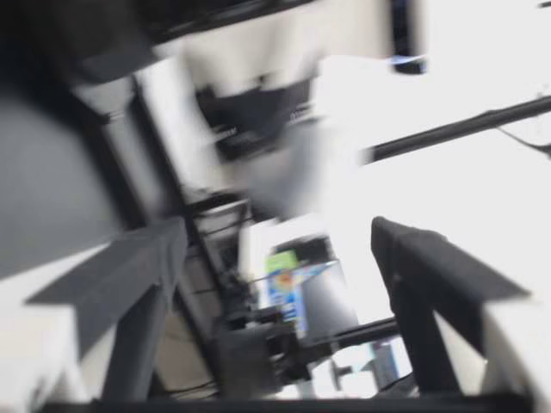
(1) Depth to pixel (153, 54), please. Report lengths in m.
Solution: 0.578 metres
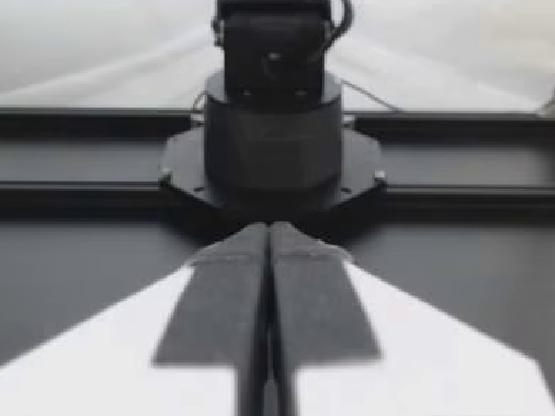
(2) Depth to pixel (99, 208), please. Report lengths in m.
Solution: 0.804 metres
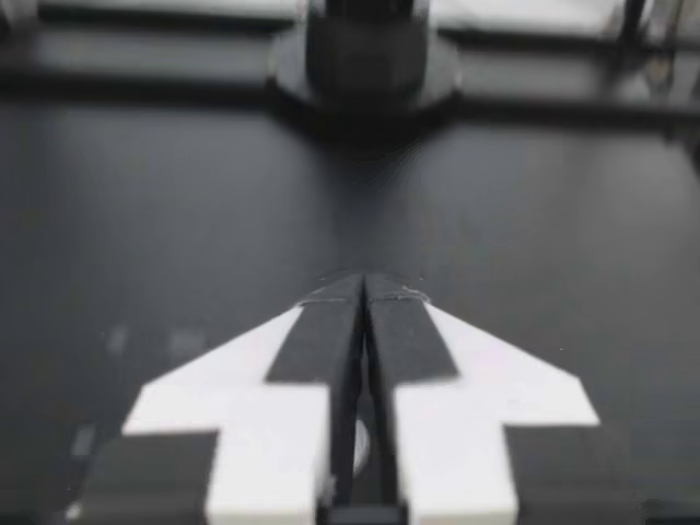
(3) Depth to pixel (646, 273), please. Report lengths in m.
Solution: 0.553 metres
